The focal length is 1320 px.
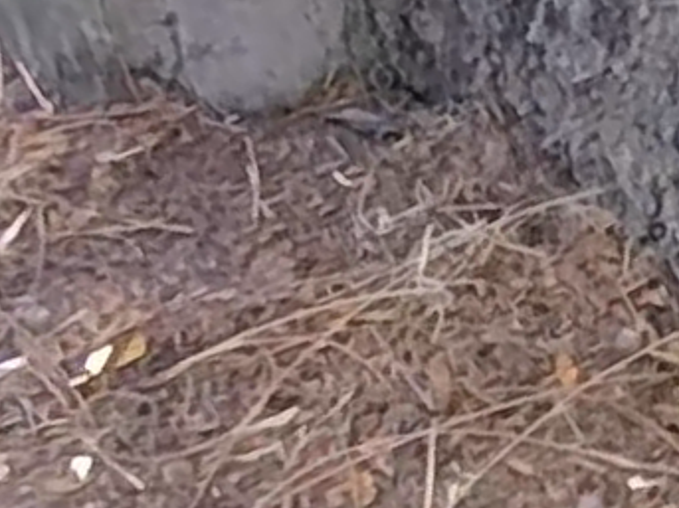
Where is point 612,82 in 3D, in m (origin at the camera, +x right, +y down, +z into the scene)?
(0.257, -0.163, 1.228)

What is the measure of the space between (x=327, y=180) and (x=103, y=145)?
26.2cm

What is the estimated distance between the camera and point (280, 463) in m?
1.150

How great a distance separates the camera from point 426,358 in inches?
46.96

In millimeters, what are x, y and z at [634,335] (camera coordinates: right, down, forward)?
(273, 75, 1205)

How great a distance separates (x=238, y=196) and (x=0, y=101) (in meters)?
0.396

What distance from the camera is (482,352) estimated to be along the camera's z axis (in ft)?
3.939

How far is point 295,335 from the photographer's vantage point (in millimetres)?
1239

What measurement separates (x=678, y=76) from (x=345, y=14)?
1.521 feet

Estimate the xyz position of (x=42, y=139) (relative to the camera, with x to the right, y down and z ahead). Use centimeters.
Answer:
(-32.0, -12.6, 150.6)

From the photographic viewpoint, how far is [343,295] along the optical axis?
4.137ft

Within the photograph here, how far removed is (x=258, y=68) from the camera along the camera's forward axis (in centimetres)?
148.7

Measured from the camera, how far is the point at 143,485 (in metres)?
1.156

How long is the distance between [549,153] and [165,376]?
43.6 centimetres

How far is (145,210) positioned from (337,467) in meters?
0.380

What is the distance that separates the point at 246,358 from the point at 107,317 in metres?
0.152

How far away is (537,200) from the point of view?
129.0cm

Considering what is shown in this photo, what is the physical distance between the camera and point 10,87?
1639 millimetres
